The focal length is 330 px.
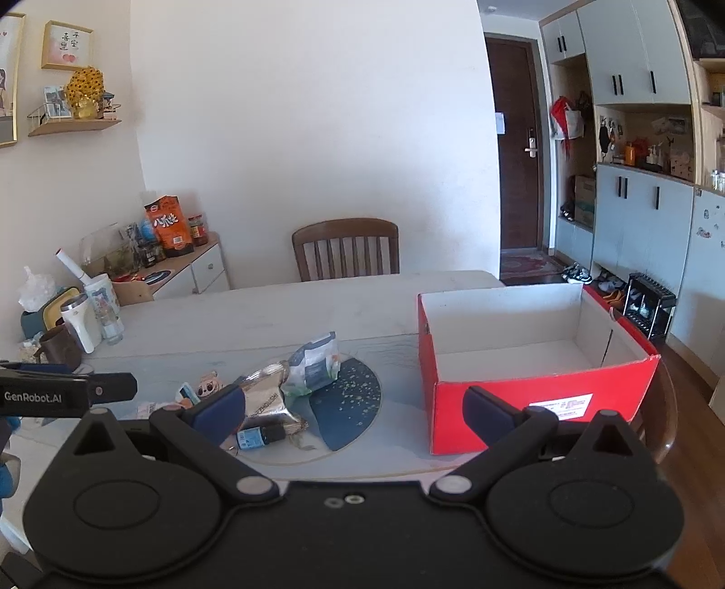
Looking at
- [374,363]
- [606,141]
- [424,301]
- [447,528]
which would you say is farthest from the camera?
[606,141]

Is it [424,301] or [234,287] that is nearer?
[424,301]

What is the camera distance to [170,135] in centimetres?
124.1

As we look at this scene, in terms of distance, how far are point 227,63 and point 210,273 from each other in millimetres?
961

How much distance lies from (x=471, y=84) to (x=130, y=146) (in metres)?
1.57

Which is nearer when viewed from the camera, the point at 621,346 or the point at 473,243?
the point at 621,346

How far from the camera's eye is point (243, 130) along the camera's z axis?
125.2 centimetres

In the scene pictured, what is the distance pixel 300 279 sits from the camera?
5.073 feet

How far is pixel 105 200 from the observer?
1.05 meters

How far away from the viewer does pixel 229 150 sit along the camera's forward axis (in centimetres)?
129.0

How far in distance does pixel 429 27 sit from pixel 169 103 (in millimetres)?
1207

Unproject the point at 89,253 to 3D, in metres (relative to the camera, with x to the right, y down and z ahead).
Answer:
(-0.939, -0.201, 0.911)

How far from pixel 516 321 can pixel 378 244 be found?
0.96m

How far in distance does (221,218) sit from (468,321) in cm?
129.4

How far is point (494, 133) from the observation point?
4.040 feet

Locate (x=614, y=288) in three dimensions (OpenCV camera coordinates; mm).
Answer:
(1965, -158, 2003)

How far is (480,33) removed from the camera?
3.368ft

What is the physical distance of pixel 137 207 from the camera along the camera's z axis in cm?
128.8

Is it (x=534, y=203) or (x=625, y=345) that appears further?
(x=534, y=203)

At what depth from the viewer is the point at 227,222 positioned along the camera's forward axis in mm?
1436

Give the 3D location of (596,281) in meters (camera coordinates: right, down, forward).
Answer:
(1.973, -0.234, 2.245)

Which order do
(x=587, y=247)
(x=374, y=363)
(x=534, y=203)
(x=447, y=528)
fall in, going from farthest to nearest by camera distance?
(x=534, y=203), (x=587, y=247), (x=374, y=363), (x=447, y=528)

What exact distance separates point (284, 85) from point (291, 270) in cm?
84.0
